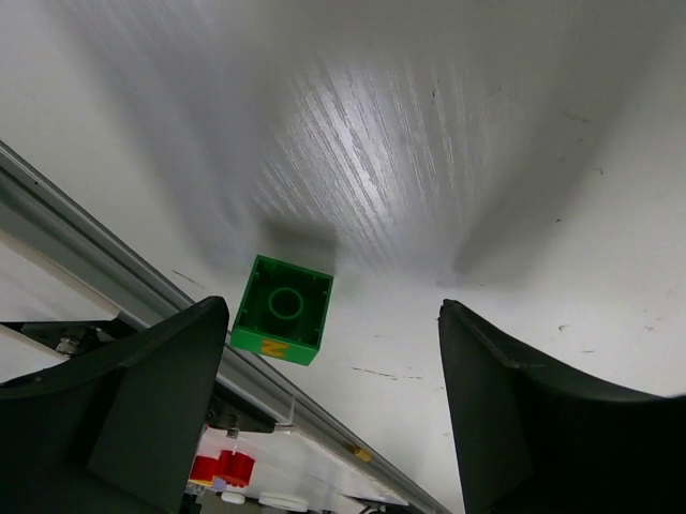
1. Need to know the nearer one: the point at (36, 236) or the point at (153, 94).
point at (153, 94)
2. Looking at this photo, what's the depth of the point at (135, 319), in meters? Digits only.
0.224
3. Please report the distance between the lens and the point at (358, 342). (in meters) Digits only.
0.212
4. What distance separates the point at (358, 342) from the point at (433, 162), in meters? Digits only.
0.122
